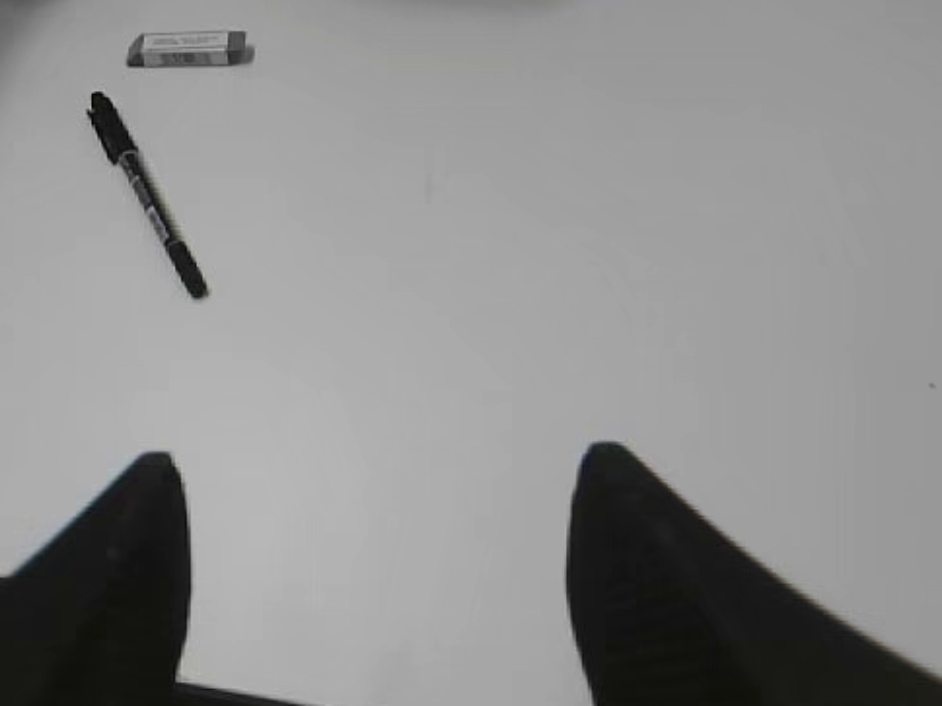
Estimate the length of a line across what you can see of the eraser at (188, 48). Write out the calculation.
Actual size ≈ 6.1 cm
Edges: (129, 51), (245, 47)
Apparent size = √((245 - 129)² + (51 - 47)²) = 116 px
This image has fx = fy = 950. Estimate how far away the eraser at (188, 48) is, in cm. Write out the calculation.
Depth = focal length × actual size / apparent size = 950 × 6.1 / 116 = 50.0 cm
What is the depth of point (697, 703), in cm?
8.0
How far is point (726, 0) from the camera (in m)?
0.50
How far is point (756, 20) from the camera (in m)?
0.49
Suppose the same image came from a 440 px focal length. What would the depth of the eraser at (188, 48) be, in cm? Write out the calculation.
Depth = focal length × actual size / apparent size = 440 × 6.1 / 116 = 23.1 cm
